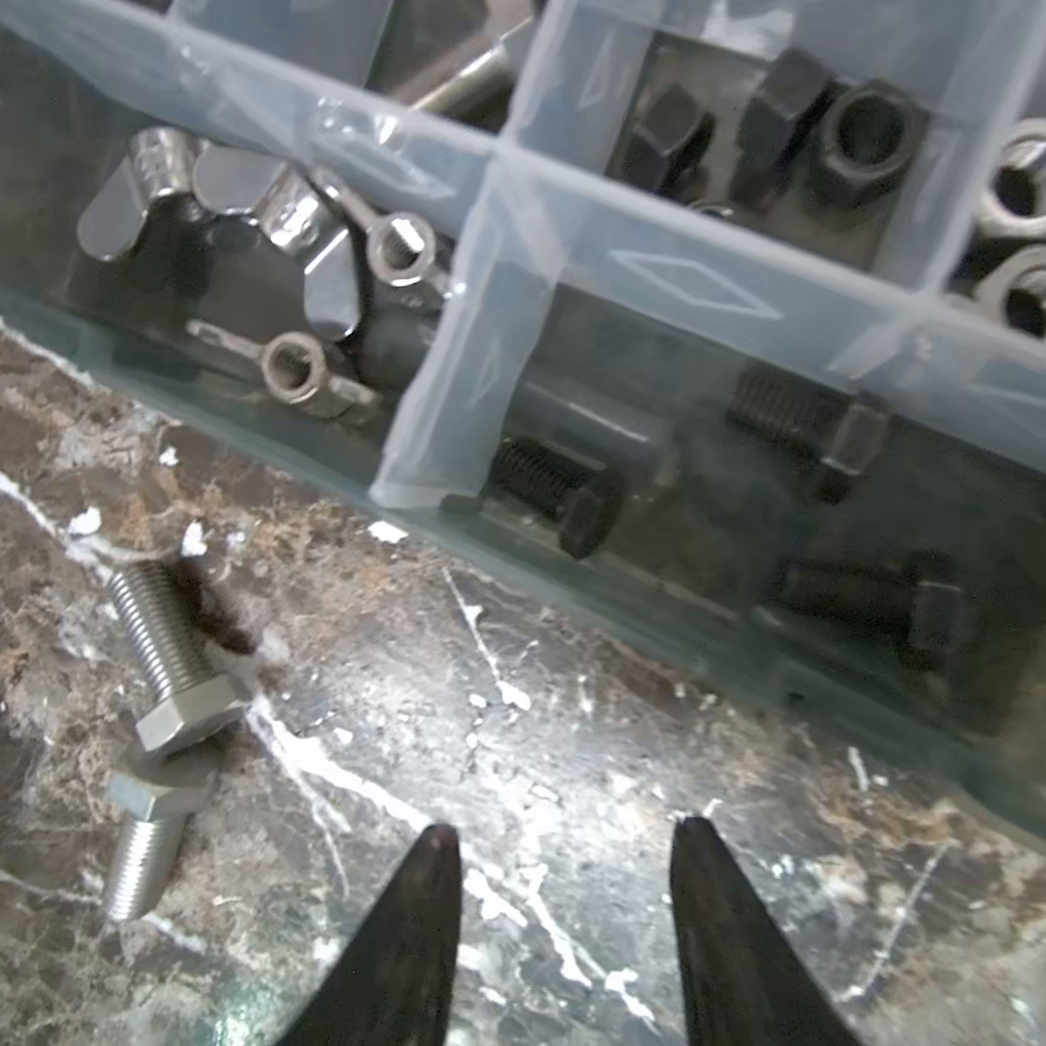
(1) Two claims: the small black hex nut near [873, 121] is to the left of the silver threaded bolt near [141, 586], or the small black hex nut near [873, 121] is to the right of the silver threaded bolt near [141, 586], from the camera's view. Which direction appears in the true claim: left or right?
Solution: right
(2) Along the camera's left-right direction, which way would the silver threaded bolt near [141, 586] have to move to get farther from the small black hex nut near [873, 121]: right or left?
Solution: left
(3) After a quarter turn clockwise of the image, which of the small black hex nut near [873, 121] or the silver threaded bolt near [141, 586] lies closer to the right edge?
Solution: the small black hex nut
